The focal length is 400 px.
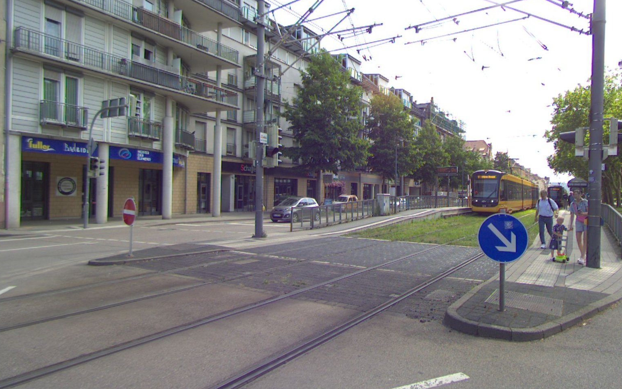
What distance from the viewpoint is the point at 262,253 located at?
1032 centimetres

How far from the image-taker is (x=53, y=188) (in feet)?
74.3

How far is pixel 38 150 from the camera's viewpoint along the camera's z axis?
61.6ft

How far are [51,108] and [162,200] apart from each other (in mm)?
7103

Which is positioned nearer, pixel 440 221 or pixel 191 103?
pixel 440 221

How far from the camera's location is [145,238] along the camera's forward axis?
47.7 feet

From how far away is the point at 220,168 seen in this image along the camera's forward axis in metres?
32.4

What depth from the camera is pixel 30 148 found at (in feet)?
60.8

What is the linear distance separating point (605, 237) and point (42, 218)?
26204 mm

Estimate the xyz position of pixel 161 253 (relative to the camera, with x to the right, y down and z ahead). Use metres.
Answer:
(-3.51, 1.35, 9.84)

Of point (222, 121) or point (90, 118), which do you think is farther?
point (222, 121)

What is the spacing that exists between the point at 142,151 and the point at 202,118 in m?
8.58

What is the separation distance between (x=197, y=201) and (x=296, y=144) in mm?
13221

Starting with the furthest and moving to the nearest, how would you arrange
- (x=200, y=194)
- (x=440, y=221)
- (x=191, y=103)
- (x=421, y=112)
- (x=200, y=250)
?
(x=421, y=112) → (x=200, y=194) → (x=191, y=103) → (x=440, y=221) → (x=200, y=250)

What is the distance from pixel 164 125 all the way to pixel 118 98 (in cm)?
603

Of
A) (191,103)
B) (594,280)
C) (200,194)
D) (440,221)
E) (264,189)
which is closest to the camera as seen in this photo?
(594,280)

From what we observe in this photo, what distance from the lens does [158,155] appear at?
958 inches

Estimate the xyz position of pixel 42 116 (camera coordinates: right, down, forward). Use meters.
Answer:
(-11.57, -3.25, 18.32)

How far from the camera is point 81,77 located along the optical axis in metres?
20.0

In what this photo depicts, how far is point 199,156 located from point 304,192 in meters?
14.2

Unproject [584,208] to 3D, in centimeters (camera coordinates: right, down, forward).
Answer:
(631, 31, 878)

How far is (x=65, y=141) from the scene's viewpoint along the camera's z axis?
1969 cm
